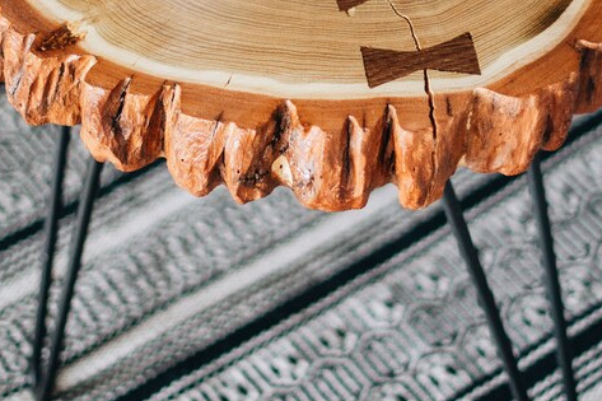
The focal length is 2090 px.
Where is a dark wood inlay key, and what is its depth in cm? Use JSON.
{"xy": [420, 60], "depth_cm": 113.5}
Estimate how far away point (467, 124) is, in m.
1.124
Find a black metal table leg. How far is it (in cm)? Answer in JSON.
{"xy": [505, 341], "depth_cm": 130.2}
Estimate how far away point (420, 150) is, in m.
1.107
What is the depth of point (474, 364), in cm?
146.1
